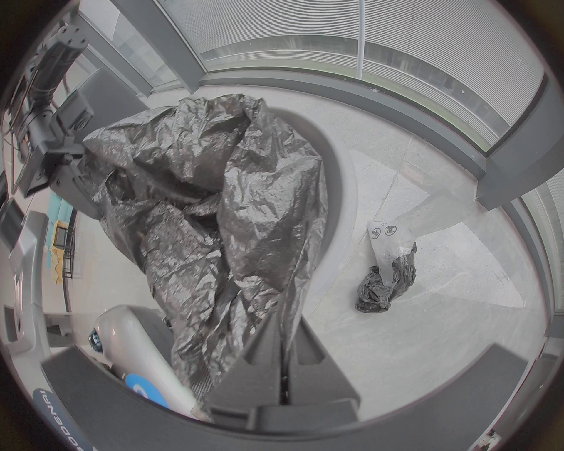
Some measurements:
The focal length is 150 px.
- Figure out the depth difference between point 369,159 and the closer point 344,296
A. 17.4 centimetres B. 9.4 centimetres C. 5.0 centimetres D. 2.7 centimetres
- C
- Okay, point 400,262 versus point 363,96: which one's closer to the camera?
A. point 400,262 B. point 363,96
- A
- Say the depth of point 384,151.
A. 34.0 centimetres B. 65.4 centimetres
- A
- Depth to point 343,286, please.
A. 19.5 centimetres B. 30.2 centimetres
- B
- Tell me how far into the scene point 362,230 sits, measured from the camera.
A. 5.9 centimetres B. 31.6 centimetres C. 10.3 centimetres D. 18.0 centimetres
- B
